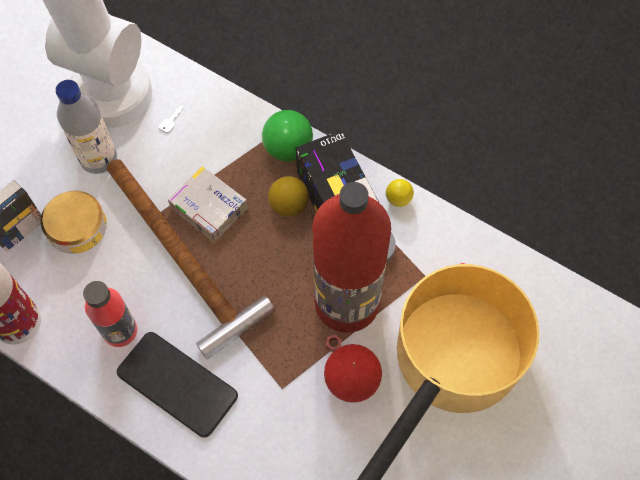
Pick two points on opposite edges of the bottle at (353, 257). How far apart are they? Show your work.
Real size ≈ 8.4 cm
Endpoints: (313, 257), (386, 257)
Apparent size = 386 - 313 = 73 px
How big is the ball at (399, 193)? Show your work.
Real size ≈ 3.8 cm
Endpoints: (399, 179), (399, 206)
Apparent size = 206 - 179 = 27 px
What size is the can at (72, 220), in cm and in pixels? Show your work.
Real size ≈ 8.8 cm
Endpoints: (59, 194), (87, 249)
Apparent size = √((87 - 59)² + (249 - 194)²) = 62 px
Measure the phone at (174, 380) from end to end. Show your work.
Real size ≈ 15.2 cm
Endpoints: (132, 350), (223, 417)
Apparent size = √((223 - 132)² + (417 - 350)²) = 113 px
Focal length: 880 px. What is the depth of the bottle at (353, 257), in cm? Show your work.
Distance = focal length × real size / apparent size = 880 × 8.4 / 73 = 101.3 cm
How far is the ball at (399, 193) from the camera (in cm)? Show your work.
Distance = focal length × real size / apparent size = 880 × 3.8 / 27 = 123.9 cm
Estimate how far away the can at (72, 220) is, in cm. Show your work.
Distance = focal length × real size / apparent size = 880 × 8.8 / 62 = 124.9 cm
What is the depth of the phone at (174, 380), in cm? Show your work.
Distance = focal length × real size / apparent size = 880 × 15.2 / 113 = 118.4 cm
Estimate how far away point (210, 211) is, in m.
1.223
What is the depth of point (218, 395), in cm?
113.5
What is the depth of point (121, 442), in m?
1.947
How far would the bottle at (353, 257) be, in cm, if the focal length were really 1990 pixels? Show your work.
Distance = focal length × real size / apparent size = 1990 × 8.4 / 73 = 229.0 cm
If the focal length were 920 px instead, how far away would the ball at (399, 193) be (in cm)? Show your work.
Distance = focal length × real size / apparent size = 920 × 3.8 / 27 = 129.5 cm
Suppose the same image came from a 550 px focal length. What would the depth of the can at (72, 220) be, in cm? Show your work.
Distance = focal length × real size / apparent size = 550 × 8.8 / 62 = 78.1 cm
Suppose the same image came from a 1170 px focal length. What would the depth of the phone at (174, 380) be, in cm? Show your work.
Distance = focal length × real size / apparent size = 1170 × 15.2 / 113 = 157.4 cm
